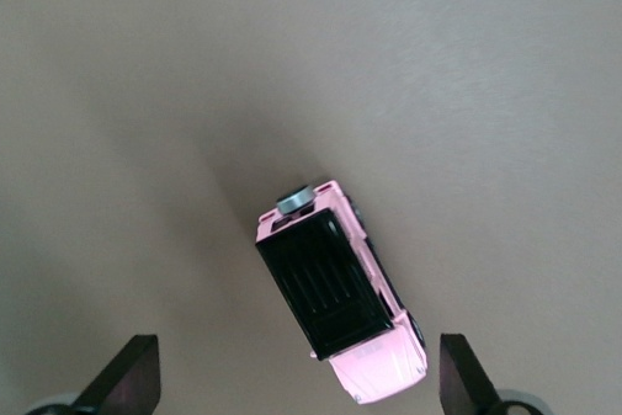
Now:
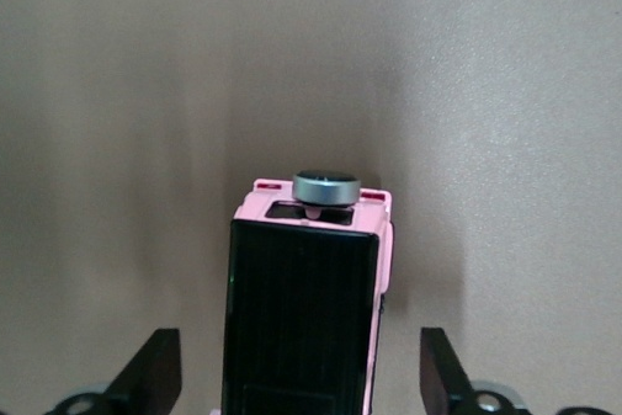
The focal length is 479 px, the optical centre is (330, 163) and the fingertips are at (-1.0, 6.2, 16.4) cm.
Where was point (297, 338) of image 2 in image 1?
[324, 282]
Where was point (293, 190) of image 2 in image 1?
[279, 211]
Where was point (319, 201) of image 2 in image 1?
[295, 208]
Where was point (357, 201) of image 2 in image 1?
[316, 196]
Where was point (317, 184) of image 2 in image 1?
[289, 199]
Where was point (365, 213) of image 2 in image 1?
[322, 200]
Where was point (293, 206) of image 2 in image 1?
[283, 219]
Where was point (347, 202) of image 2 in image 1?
[310, 199]
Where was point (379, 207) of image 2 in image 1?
[329, 192]
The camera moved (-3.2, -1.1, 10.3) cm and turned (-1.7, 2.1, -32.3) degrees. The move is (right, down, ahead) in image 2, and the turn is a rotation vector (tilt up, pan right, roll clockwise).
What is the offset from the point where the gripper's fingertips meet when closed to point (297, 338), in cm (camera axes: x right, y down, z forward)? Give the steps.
Match in image 1: (324, 282)
Lens distortion: small
Corrected for the turn = (324, 282) rotated by (1.7, -2.1, 32.3) degrees = (249, 242)
Parallax in y = 242 - 338 = -96 px
Pixels from centre = 242 - 163 = 79 px
Depth = (focal length * move down - pixels from centre * move ahead) / parallax = (479 * (-1.1) - 79 * 10.3) / (-96) = (-526.9 - 813.7) / (-96) = -1340.6 / (-96) = 14.0 cm
Right of the camera = (x - centre x) * depth / focal length = (297 - 330) * 14.0 / 479 = -1.0 cm
Down from the camera = (y - centre y) * depth / focal length = (338 - 163) * 14.0 / 479 = 5.1 cm
From the fingertips = (right, down, depth) - fingertips = (-1.0, 5.1, 14.0) - (-1.0, 6.2, 16.4) = (0.0, -1.1, -2.4) cm
Would closing now pinch that exact spot? maybe
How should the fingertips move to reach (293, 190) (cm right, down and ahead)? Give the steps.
Match in image 1: (279, 211)
Lens distortion: small
Corrected for the turn = (279, 211) rotated by (1.7, -2.1, 32.3) degrees = (248, 158)
Parallax in x = 248 - 293 = -45 px
Pixels from centre = 248 - 330 = -82 px
Depth = (focal length * move right - pixels from centre * move ahead) / parallax = (479 * (-3.2) - (-82) * 10.3) / (-45) = (-1532.8 - (-844.6)) / (-45) = -688.2 / (-45) = 15.3 cm
Right of the camera = (x - centre x) * depth / focal length = (293 - 330) * 15.3 / 479 = -1.2 cm
Down from the camera = (y - centre y) * depth / focal length = (190 - 163) * 15.3 / 479 = 0.9 cm
From the fingertips = (right, down, depth) - fingertips = (-1.2, 0.9, 15.3) - (-1.0, 6.2, 16.4) = (-0.2, -5.3, -1.1) cm
Would closing now pinch that exact spot? no
